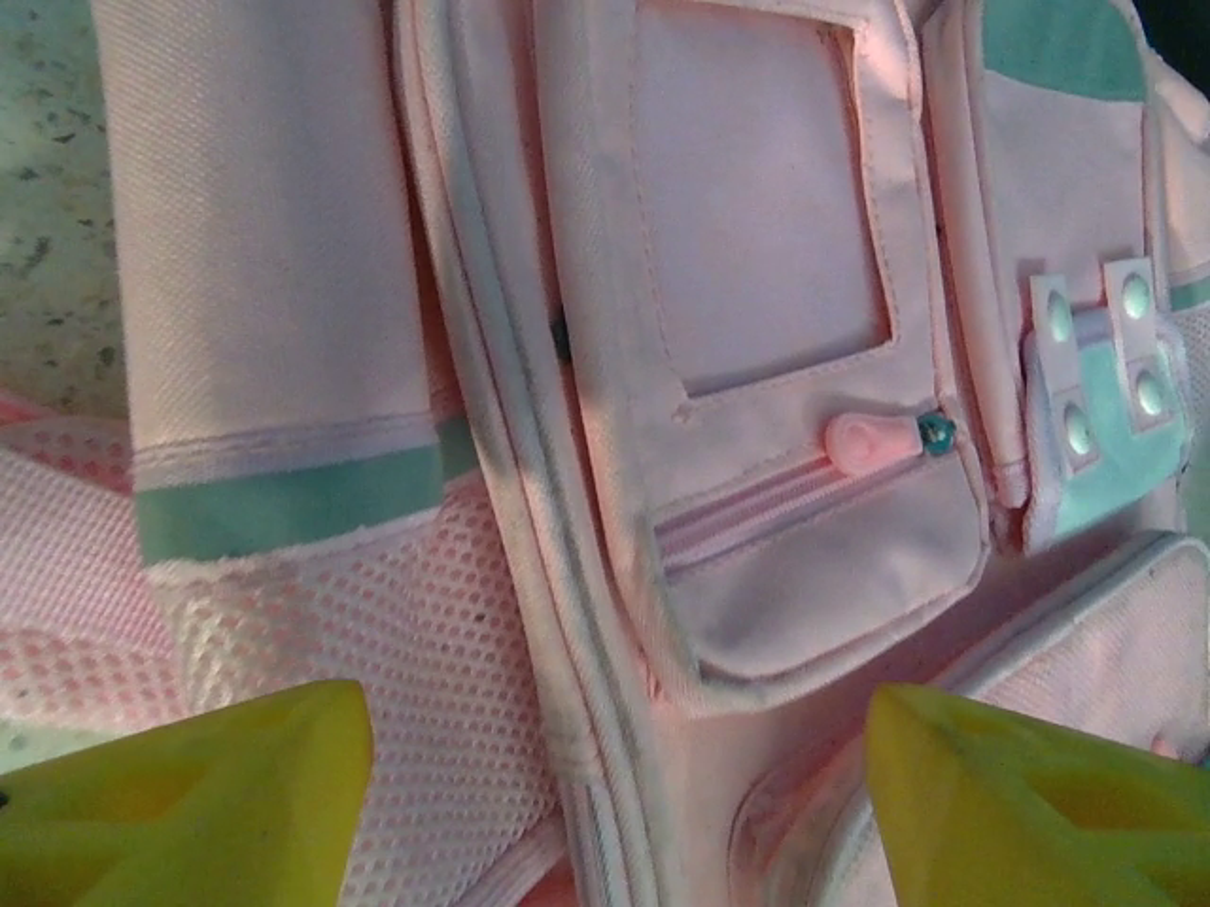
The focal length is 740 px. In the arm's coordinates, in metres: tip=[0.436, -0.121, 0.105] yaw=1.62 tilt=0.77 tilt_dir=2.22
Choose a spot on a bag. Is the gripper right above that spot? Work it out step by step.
Bag: at (636, 382)
Spot straight below the gripper: (454, 632)
Error right in the image: about 0.029 m
Error up in the image: about 0.044 m
Image right, in the arm's axes = (cos(yaw), sin(yaw)) = (cos(1.62), sin(1.62)) = (-0.049, 0.999)
Image up, in the arm's axes = (-sin(yaw), cos(yaw)) = (-0.999, -0.049)
Move = error right * image right + error up * image up = 0.029 * (-0.049, 0.999) + 0.044 * (-0.999, -0.049) = (-0.045, 0.027) m
Target = tip + move = (0.436, -0.121) + (-0.045, 0.027) = (0.391, -0.094) m
Distance to move = sqrt((-0.045)^2 + 0.027^2) = 0.052 m
Lined up (within 0.02 m)? 0.052 >= 0.02, so no
